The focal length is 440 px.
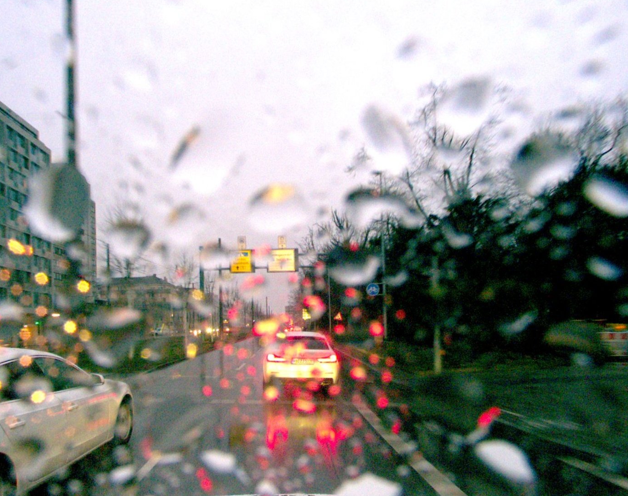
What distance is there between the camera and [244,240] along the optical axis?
1310 inches

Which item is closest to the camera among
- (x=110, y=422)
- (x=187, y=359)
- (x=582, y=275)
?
(x=110, y=422)

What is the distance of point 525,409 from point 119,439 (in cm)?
746

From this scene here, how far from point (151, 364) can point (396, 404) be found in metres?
11.3

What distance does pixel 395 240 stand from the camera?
2354cm

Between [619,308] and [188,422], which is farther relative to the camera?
[619,308]

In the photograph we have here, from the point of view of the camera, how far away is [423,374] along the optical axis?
561 inches

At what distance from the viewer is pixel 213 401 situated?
9.05m

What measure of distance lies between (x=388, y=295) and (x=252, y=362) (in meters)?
13.7

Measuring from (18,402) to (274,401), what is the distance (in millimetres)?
6379

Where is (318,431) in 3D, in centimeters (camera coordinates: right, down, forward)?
(13, 393, 919)

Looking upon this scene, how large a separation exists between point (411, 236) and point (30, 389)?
2101cm

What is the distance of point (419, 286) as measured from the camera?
18.6 m

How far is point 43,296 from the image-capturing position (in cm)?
851

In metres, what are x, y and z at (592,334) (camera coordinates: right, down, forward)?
(10.84, 3.41, 18.02)

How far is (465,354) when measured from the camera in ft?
54.5

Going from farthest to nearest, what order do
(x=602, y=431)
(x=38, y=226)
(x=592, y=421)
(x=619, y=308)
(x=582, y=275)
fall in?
(x=619, y=308) → (x=582, y=275) → (x=38, y=226) → (x=592, y=421) → (x=602, y=431)

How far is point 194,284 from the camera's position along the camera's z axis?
27.4 meters

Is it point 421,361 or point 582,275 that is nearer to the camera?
point 421,361

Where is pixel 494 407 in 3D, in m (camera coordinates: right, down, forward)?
(3.60, 3.15, 8.76)

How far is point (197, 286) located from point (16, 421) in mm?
29462

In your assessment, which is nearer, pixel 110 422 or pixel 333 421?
pixel 110 422

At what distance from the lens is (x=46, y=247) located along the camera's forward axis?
8.62 metres
